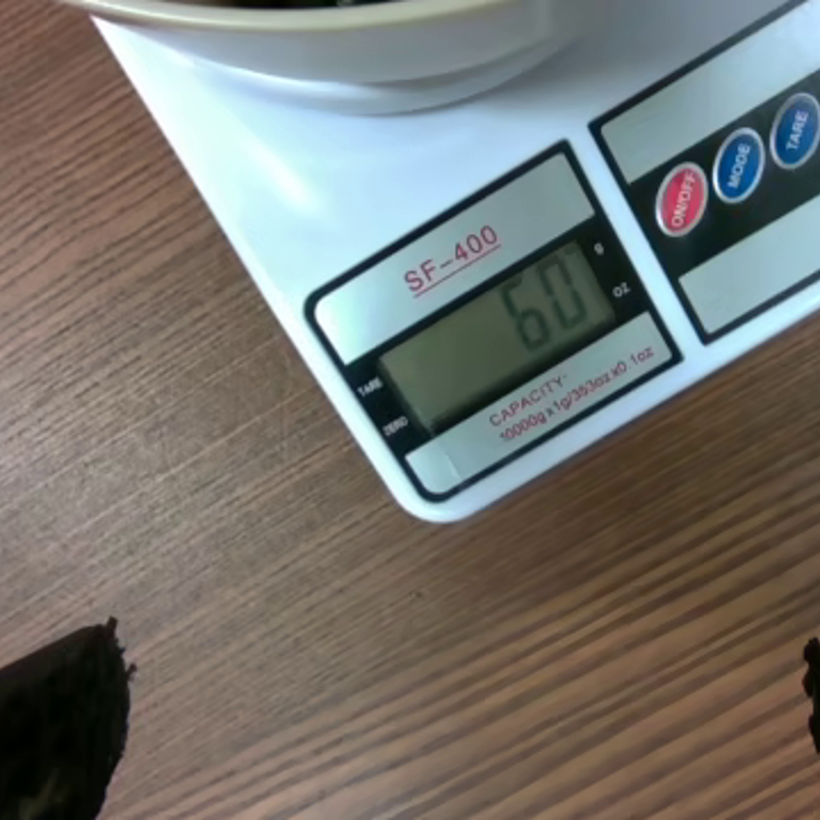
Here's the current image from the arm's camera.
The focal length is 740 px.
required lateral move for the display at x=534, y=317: Right
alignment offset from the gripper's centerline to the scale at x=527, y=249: Right 9 mm, up 33 mm
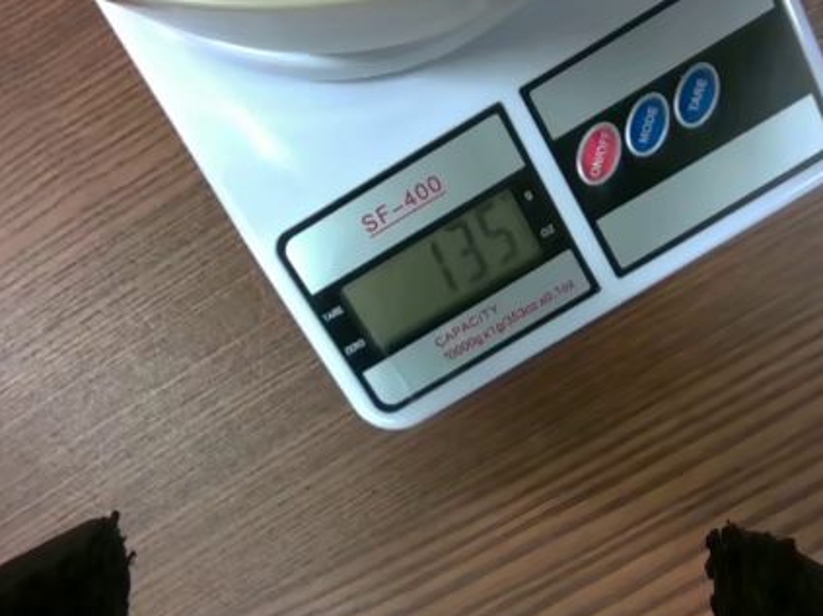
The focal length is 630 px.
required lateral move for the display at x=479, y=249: Right
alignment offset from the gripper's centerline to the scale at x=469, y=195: Right 9 mm, up 34 mm
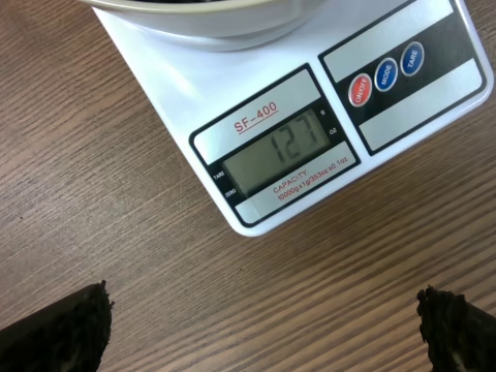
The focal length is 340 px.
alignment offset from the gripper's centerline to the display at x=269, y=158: Left 2 mm, up 12 mm
